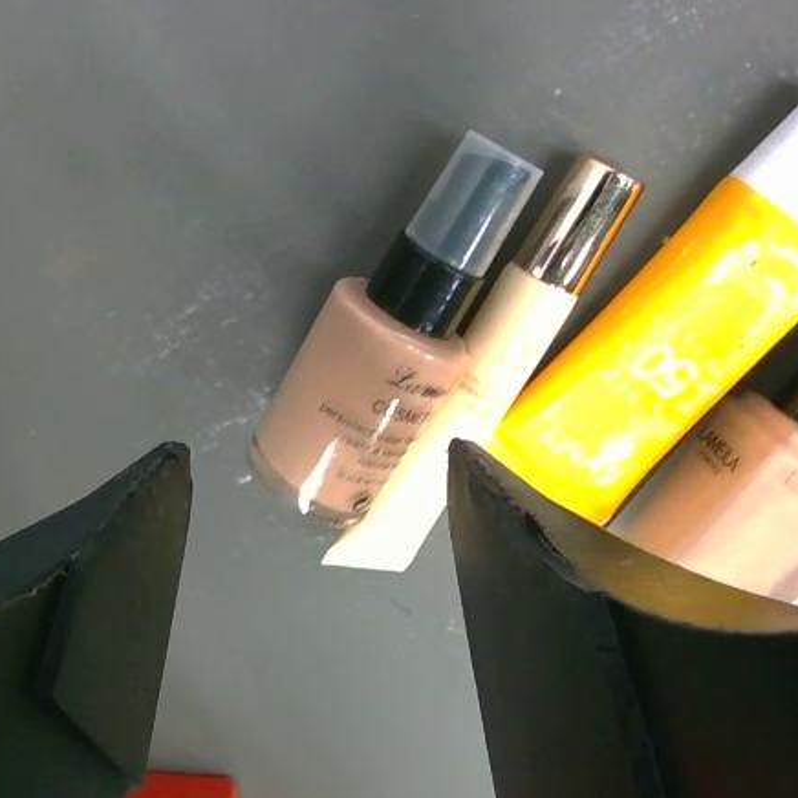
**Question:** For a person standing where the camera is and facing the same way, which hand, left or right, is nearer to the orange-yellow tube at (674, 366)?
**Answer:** right

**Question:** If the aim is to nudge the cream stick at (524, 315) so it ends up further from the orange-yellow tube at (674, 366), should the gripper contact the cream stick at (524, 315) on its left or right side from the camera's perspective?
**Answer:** right

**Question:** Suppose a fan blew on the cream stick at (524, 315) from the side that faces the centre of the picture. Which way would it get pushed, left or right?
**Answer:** right

